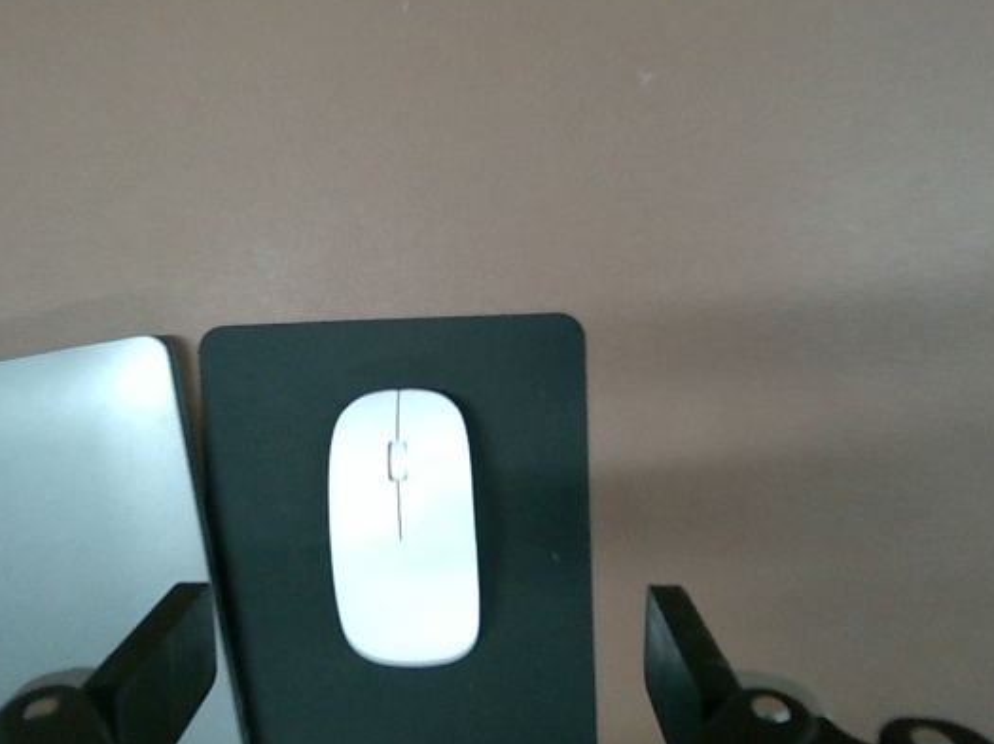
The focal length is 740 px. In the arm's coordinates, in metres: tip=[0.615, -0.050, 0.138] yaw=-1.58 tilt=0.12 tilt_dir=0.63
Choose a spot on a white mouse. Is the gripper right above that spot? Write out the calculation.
White mouse: at (404, 527)
Where the gripper would land: (473, 503)
Offset right in the picture ≈ -0.027 m
Offset up in the picture ≈ -0.009 m
Picture right, in the arm's axes = (cos(yaw), sin(yaw)) = (cos(-1.58), sin(-1.58)) = (-0.009, -1.000)
Picture up, in the arm's axes = (-sin(yaw), cos(yaw)) = (1.000, -0.009)
Move = offset right × picture right + offset up × picture up = -0.027 × (-0.009, -1.000) + (-0.009) × (1.000, -0.009) = (-0.009, 0.027) m
New position = tip + move = (0.615, -0.050) + (-0.009, 0.027) = (0.606, -0.023) m
Length of the move = √((-0.009)² + 0.027²) = 0.028 m
Lined up (within 0.02 m)? 0.028 ≥ 0.02, so no
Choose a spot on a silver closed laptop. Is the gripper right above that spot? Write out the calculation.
Silver closed laptop: at (17, 531)
Where the gripper would land: (473, 503)
Offset right in the picture ≈ -0.192 m
Offset up in the picture ≈ -0.012 m
Picture right, in the arm's axes = (cos(yaw), sin(yaw)) = (cos(-1.58), sin(-1.58)) = (-0.009, -1.000)
Picture up, in the arm's axes = (-sin(yaw), cos(yaw)) = (1.000, -0.009)
Move = offset right × picture right + offset up × picture up = -0.192 × (-0.009, -1.000) + (-0.012) × (1.000, -0.009) = (-0.010, 0.192) m
New position = tip + move = (0.615, -0.050) + (-0.010, 0.192) = (0.605, 0.142) m
Length of the move = √((-0.010)² + 0.192²) = 0.192 m
Lined up (within 0.02 m)? 0.192 ≥ 0.02, so no
